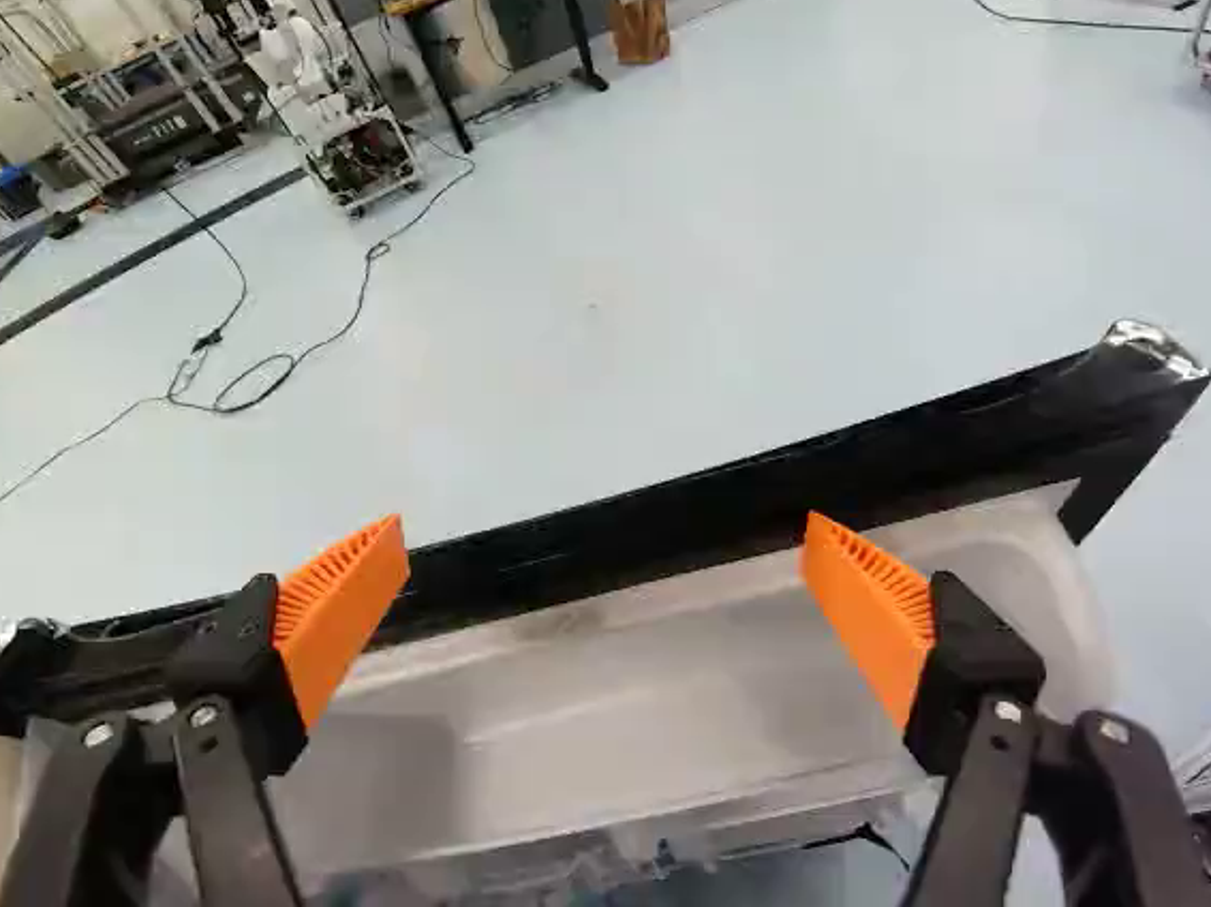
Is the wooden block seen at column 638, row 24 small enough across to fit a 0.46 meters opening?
Yes.
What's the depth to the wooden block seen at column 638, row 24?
2.95 meters.
